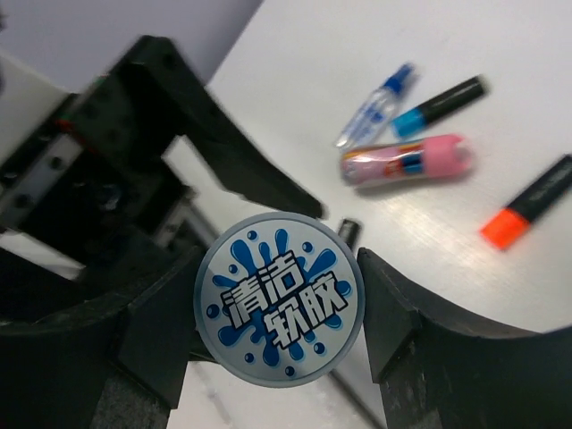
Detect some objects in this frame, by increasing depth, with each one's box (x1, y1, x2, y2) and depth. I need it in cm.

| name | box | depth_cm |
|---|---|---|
| black orange highlighter | [480, 155, 572, 250] | 31.9 |
| pink bottle | [341, 134, 472, 187] | 34.5 |
| black blue highlighter | [391, 76, 487, 139] | 40.0 |
| clear bottle blue cap | [383, 63, 414, 96] | 41.7 |

